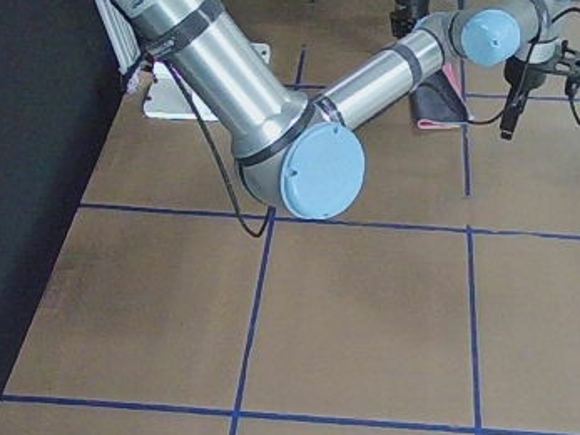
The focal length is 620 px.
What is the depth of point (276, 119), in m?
0.703
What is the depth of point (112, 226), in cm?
124.3
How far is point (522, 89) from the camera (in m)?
1.072
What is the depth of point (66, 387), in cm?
105.2
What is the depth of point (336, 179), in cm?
73.7
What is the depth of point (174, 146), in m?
1.372
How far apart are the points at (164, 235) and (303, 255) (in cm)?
28.4
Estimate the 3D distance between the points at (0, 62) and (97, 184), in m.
0.302
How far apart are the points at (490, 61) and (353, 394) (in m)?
0.575
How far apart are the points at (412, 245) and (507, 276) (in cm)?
19.2
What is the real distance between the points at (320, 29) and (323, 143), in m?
1.012
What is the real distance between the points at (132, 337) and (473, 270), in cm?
64.2
